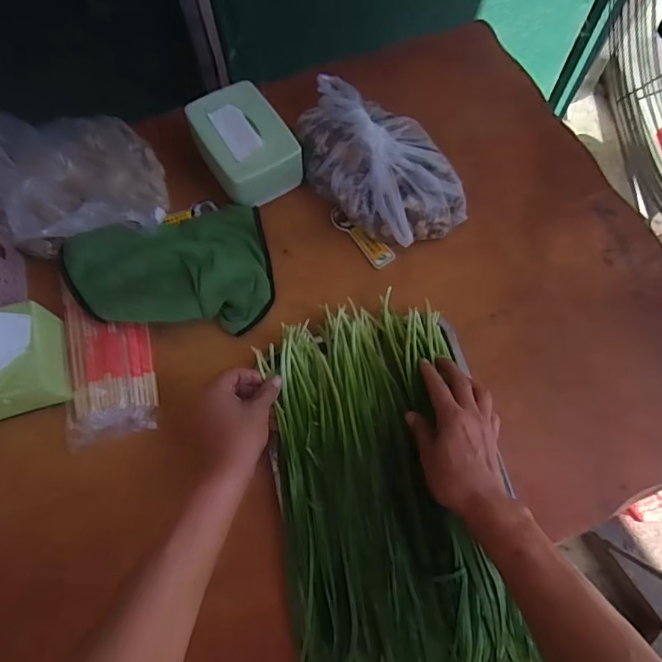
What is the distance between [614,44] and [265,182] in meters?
1.485

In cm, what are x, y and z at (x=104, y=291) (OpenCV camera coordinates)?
(-27.6, -4.8, 58.4)

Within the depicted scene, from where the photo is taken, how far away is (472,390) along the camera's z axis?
0.521m

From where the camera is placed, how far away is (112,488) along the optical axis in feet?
1.829

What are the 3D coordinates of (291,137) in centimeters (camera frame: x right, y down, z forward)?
(-5.3, -26.1, 64.6)

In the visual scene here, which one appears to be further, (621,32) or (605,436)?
(621,32)

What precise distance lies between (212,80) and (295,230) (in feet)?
1.845

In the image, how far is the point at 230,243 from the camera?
2.122ft

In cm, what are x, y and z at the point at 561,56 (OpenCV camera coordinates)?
(63.4, -75.5, 131.7)

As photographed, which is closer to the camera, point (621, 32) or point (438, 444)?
point (438, 444)

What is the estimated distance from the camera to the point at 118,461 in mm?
564

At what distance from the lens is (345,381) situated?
56.3 centimetres

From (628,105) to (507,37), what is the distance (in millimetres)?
642

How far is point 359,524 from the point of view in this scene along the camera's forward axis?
19.81 inches

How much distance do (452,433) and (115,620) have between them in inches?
12.66

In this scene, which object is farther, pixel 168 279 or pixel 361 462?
pixel 168 279

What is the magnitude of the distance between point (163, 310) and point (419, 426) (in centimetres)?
33.2

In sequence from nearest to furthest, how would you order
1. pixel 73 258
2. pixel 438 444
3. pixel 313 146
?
pixel 438 444, pixel 73 258, pixel 313 146

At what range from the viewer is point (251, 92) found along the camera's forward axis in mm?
685

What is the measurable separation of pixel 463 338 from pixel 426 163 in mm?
245

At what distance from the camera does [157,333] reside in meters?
0.605

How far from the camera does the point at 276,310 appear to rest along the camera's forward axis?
639mm

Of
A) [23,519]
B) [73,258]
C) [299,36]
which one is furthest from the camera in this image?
[299,36]
